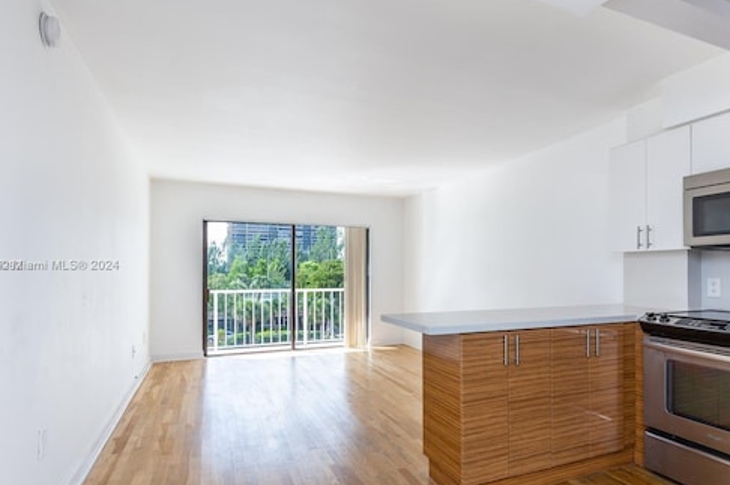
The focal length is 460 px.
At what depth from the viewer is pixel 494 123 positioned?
3.80 meters

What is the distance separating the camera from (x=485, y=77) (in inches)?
115

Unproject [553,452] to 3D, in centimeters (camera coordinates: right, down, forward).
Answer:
(106, 118, 243)

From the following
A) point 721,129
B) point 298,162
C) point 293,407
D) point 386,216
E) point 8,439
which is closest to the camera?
point 8,439

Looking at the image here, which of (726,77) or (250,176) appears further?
(250,176)

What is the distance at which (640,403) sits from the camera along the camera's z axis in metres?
2.59

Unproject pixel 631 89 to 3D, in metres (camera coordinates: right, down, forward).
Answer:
(1.81, -1.04, 3.02)

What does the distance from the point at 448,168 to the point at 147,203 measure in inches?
150

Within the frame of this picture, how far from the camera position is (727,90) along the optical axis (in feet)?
8.22

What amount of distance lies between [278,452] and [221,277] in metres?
4.16

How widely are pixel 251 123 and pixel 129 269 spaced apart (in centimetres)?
196

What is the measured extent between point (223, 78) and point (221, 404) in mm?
2822

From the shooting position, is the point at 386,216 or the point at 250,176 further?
the point at 386,216

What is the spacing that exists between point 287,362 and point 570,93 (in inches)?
184

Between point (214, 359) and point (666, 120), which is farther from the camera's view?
point (214, 359)

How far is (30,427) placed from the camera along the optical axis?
203cm

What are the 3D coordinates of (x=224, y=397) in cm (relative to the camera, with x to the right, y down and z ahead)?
(-135, 151, 453)

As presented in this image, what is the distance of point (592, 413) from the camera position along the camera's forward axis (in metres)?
2.54

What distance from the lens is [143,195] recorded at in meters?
5.69

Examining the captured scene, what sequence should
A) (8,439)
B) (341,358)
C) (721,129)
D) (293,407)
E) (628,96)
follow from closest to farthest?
(8,439)
(721,129)
(628,96)
(293,407)
(341,358)

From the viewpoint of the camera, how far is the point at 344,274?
24.1 feet

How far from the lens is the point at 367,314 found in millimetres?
7363

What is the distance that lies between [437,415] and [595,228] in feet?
7.48
